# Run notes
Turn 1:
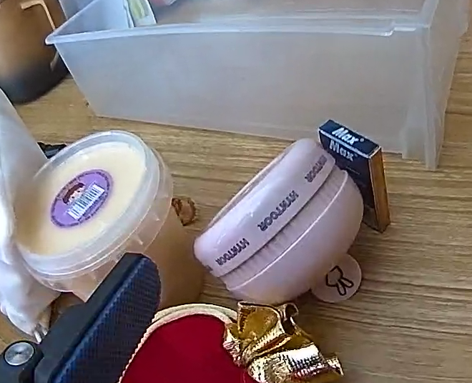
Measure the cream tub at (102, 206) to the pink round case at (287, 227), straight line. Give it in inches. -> About 2.7 in, straight-line.
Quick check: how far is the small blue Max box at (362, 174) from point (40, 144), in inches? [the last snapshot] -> About 10.4 in apart.
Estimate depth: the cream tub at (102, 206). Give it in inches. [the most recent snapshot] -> I'd say 6.2 in.
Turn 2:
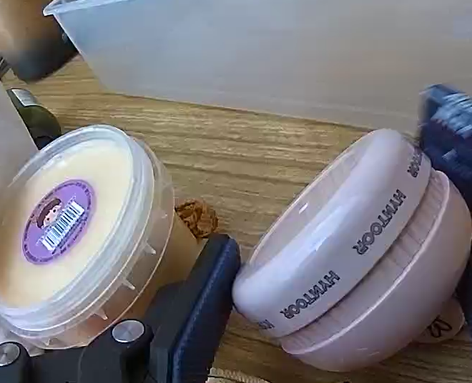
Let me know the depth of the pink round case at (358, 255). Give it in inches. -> Its depth is about 3.3 in.
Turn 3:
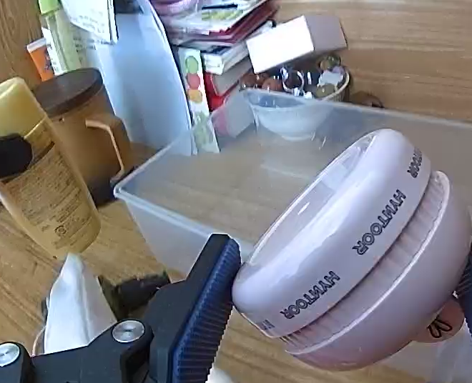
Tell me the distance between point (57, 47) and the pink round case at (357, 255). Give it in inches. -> The distance is about 18.2 in.
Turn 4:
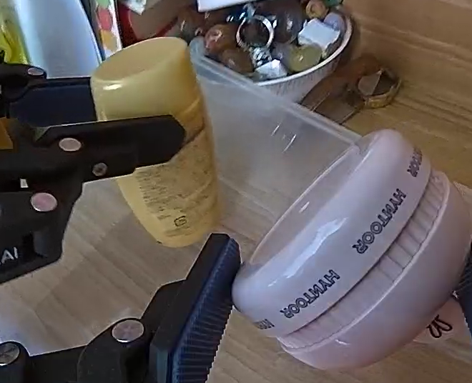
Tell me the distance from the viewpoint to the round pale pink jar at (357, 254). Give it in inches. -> About 3.3 in from the camera.
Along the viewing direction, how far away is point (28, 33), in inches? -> Looks like 13.3 in.
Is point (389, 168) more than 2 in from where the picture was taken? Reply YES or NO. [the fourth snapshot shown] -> YES.
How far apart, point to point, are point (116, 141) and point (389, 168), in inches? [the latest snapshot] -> Around 3.6 in.
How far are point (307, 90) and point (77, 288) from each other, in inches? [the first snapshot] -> roughly 5.2 in
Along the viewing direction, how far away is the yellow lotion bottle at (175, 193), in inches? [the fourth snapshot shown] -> Depth: 7.5 in.
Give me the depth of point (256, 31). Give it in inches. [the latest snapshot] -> Somewhere near 9.7 in.
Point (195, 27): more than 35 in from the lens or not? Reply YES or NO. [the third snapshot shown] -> NO.
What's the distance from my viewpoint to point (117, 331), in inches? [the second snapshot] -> I'd estimate 3.3 in.
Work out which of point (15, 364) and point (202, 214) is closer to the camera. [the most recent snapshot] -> Point (15, 364) sits closer.
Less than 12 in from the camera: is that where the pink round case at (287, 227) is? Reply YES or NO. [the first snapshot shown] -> YES.
